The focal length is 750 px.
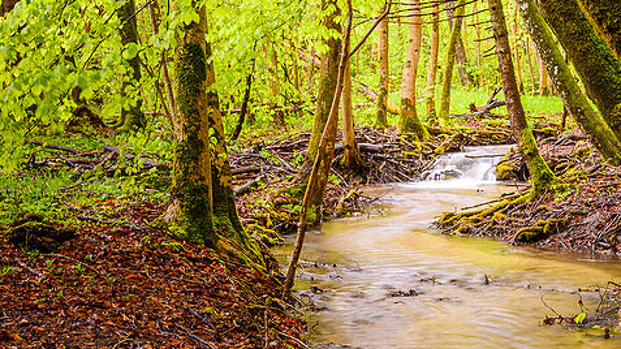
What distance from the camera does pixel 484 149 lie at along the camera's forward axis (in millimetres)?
21468

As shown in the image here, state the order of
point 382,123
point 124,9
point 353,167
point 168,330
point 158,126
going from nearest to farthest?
point 168,330
point 124,9
point 158,126
point 353,167
point 382,123

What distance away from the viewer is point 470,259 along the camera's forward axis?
11.7 meters

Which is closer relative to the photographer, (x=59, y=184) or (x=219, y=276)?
(x=219, y=276)

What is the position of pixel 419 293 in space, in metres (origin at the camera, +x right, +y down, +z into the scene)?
(1.42, 1.56, 9.70)

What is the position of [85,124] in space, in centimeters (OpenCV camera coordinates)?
(-428, -92, 1618)

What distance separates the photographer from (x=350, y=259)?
39.4ft

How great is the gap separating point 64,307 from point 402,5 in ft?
14.3

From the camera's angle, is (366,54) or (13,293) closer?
(13,293)

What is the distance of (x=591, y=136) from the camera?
1147cm

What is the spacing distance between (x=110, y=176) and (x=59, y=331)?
21.9 feet

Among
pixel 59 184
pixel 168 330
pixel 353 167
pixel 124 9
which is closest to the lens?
pixel 168 330

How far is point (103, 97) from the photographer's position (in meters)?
14.4

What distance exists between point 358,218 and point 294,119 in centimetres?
961

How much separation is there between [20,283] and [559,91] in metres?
8.09

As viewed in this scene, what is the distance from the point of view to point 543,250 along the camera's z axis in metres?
12.4

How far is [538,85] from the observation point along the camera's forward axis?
134ft

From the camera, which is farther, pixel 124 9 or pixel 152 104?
pixel 152 104

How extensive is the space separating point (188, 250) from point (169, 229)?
19.6 inches

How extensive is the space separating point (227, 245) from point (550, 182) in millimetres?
7983

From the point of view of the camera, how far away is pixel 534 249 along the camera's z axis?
12.5m

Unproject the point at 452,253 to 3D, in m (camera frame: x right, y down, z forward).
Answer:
(2.35, 1.30, 12.29)

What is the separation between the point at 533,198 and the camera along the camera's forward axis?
14.4 m
